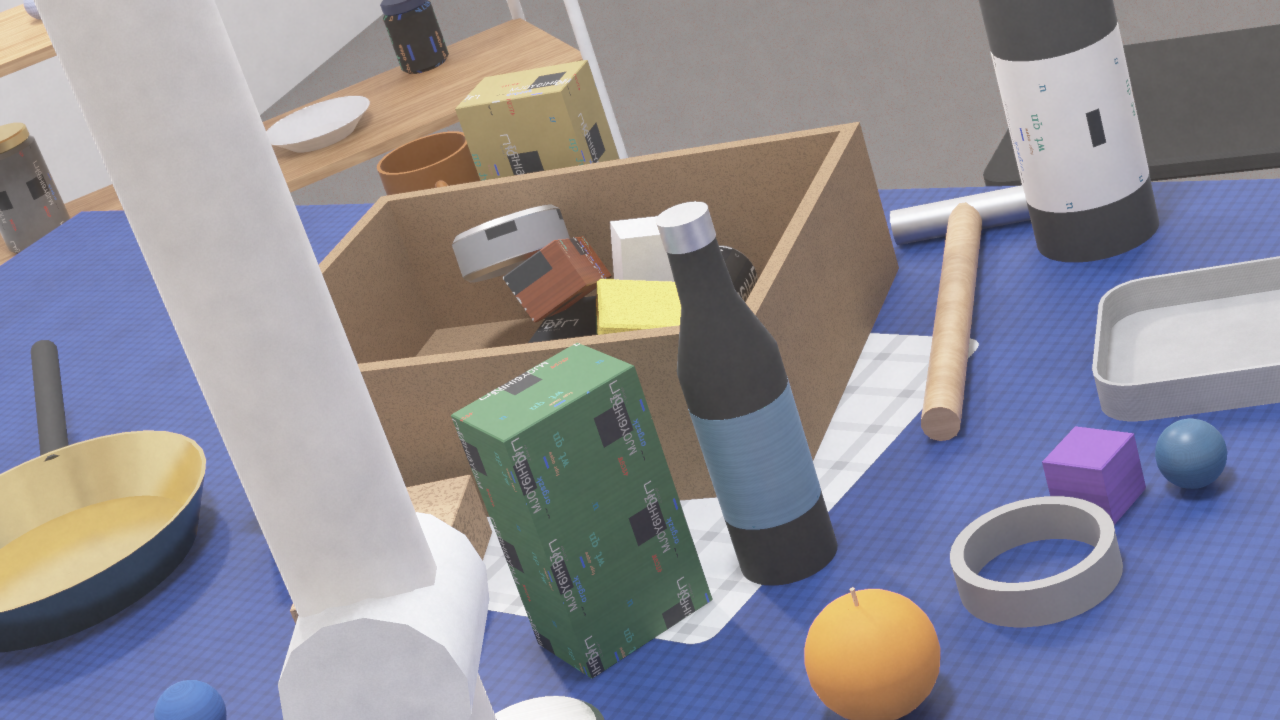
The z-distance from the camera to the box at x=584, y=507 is 121 cm.
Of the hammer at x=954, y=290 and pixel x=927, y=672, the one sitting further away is the hammer at x=954, y=290.
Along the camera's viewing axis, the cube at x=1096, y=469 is 121 cm out.
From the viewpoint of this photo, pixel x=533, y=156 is 170 cm away.
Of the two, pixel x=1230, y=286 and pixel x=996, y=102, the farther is pixel x=996, y=102.
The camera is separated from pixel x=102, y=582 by 145 cm.
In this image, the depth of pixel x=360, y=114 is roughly 268 cm.
